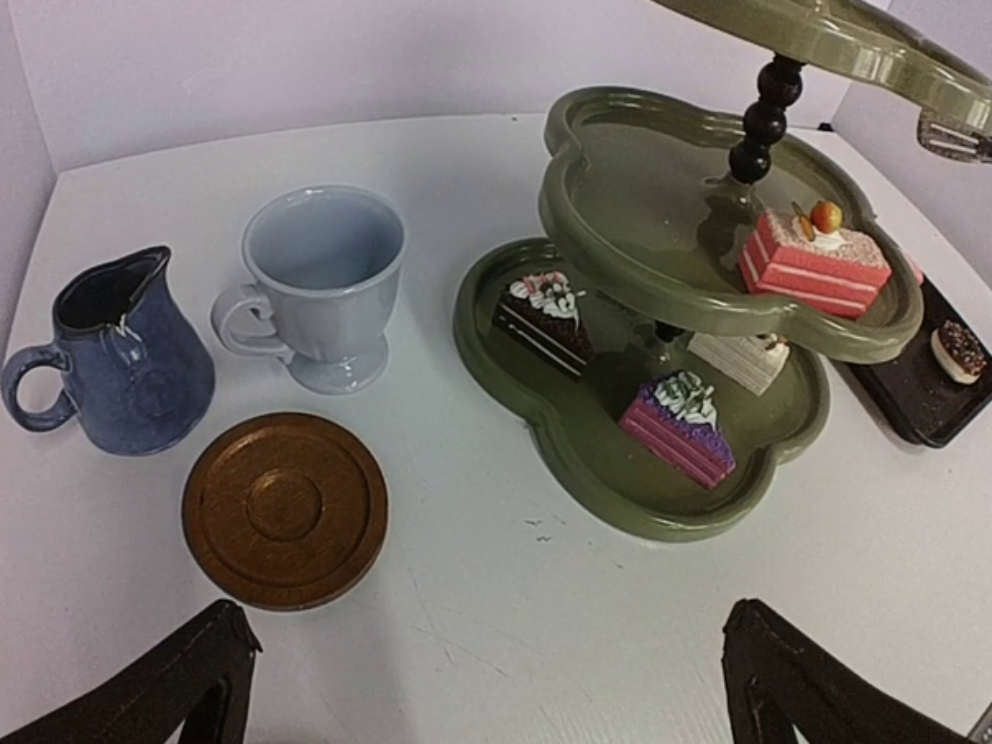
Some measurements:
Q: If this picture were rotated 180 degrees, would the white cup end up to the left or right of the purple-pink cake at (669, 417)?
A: Right
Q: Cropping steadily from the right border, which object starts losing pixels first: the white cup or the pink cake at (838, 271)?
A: The pink cake
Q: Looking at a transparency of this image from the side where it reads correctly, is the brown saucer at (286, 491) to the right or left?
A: Left
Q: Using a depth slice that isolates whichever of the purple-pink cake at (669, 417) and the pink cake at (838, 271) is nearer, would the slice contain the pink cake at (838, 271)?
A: Yes
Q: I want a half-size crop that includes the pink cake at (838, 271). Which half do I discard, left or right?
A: Left
